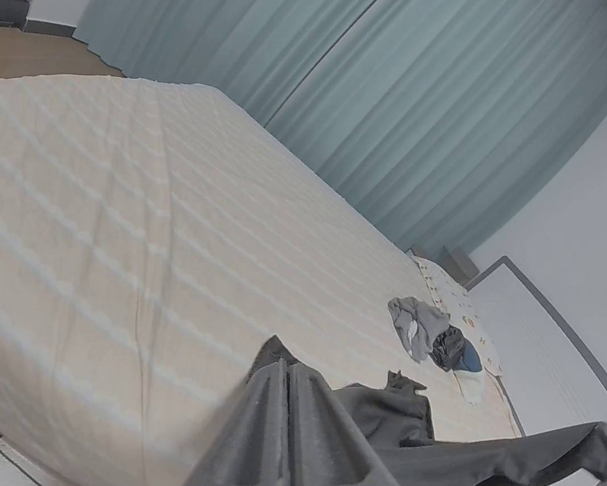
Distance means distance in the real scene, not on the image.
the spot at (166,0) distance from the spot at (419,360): 229.5 cm
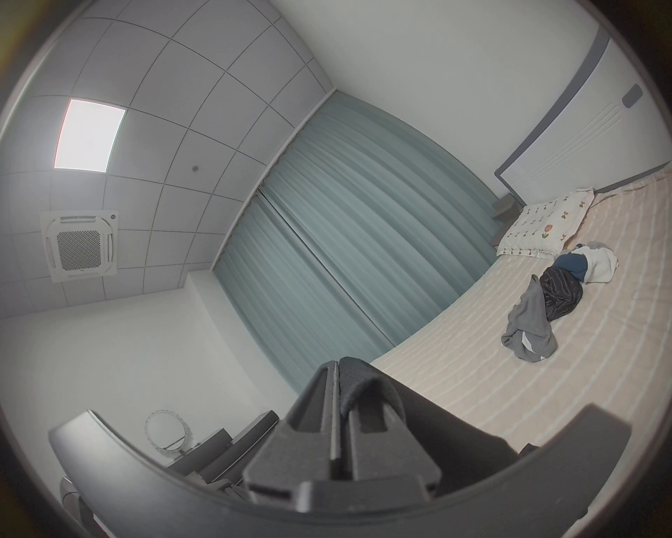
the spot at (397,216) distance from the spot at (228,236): 241.9 cm
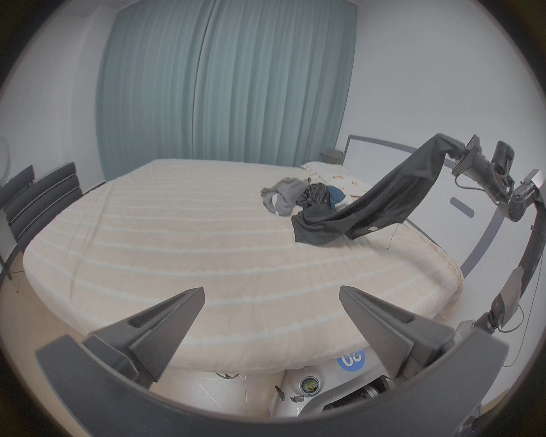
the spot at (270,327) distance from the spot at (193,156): 182.0 cm
